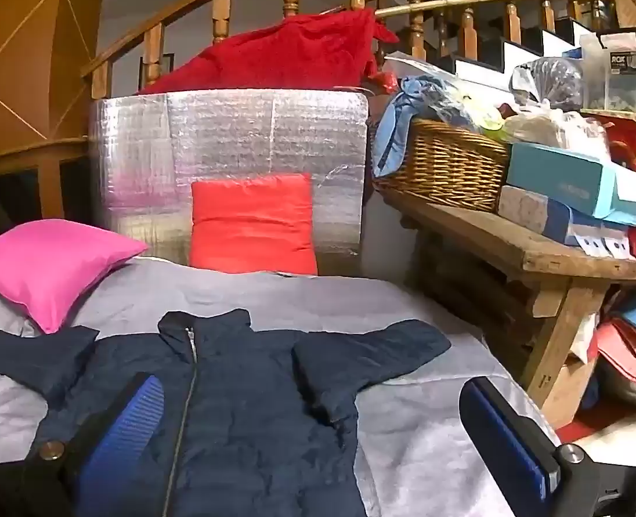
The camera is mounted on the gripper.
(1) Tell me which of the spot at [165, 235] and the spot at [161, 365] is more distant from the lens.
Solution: The spot at [165, 235].
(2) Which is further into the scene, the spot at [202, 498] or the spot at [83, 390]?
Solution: The spot at [83, 390].
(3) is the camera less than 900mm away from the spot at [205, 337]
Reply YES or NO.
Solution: YES.
